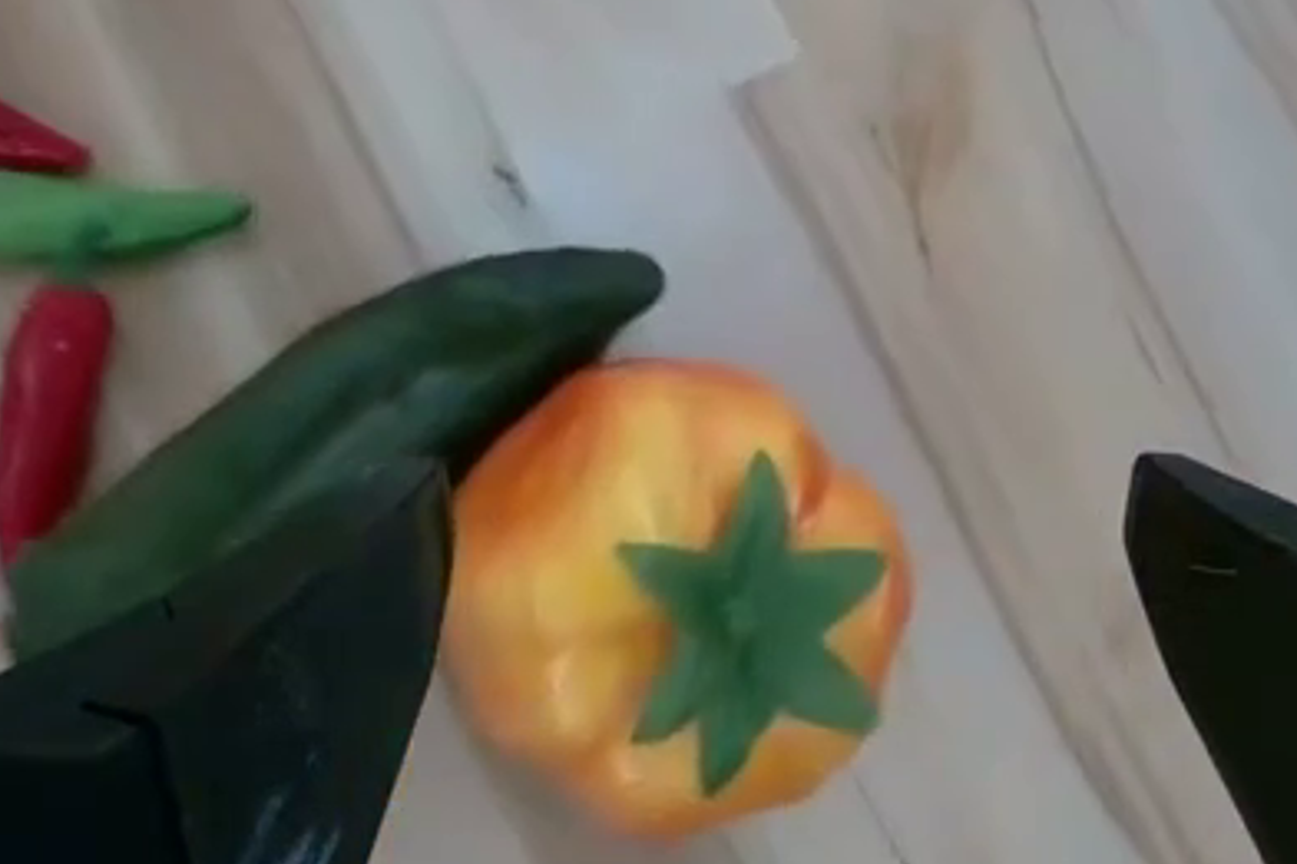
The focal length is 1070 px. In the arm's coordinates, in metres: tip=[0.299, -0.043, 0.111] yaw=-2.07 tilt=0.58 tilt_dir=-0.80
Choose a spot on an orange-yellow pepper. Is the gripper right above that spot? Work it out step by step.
Orange-yellow pepper: at (679, 597)
Spot straight below the gripper: (697, 514)
Error right in the image ≈ -0.002 m
Error up in the image ≈ -0.013 m
Image right, in the arm's axes = (cos(yaw), sin(yaw)) = (cos(-2.07), sin(-2.07)) = (-0.479, -0.878)
Image up, in the arm's axes = (-sin(yaw), cos(yaw)) = (0.878, -0.479)
Move = error right × image right + error up × image up = -0.002 × (-0.479, -0.878) + (-0.013) × (0.878, -0.479) = (-0.010, 0.008) m
New position = tip + move = (0.299, -0.043) + (-0.010, 0.008) = (0.289, -0.035) m
Length of the move = √((-0.010)² + 0.008²) = 0.013 m
Lined up (within 0.02 m)? 0.013 < 0.02, so yes
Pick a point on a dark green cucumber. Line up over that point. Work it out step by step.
Dark green cucumber: at (299, 432)
Spot straight below the gripper: (697, 514)
Error right in the image ≈ -0.063 m
Error up in the image ≈ 0.013 m
Image right, in the arm's axes = (cos(yaw), sin(yaw)) = (cos(-2.07), sin(-2.07)) = (-0.479, -0.878)
Image up, in the arm's axes = (-sin(yaw), cos(yaw)) = (0.878, -0.479)
Move = error right × image right + error up × image up = -0.063 × (-0.479, -0.878) + 0.013 × (0.878, -0.479) = (0.042, 0.049) m
New position = tip + move = (0.299, -0.043) + (0.042, 0.049) = (0.341, 0.006) m
Length of the move = √(0.042² + 0.049²) = 0.065 m
Lined up already (within 0.02 m)? 0.065 ≥ 0.02, so no
